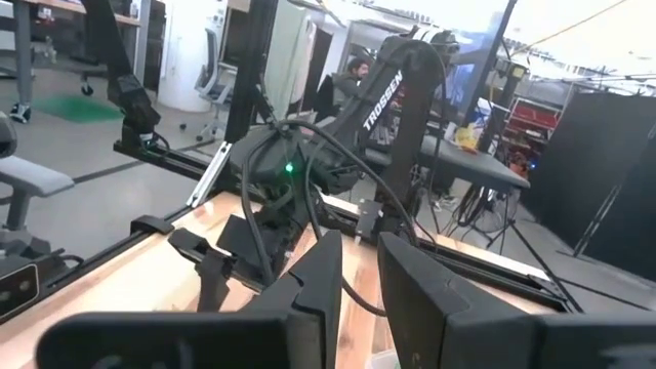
### Estimate the depth separation of the green floor mat @ (56,107) relative to the office chair @ (26,185). Report lengths in cm.
272

### Which object, the spot at (633,238) or the spot at (164,91), has more distance to the camera?
spot at (164,91)

### Distance, the green floor mat @ (56,107) to the office chair @ (26,185), in cm?
358

### From the camera's point of view, is the spot at (145,47) more than 200 centimetres away?
Yes.

### Estimate depth: the spot at (567,93). Report lengths in cm.
434

### From the camera, how far is the spot at (124,295), in cm?
39

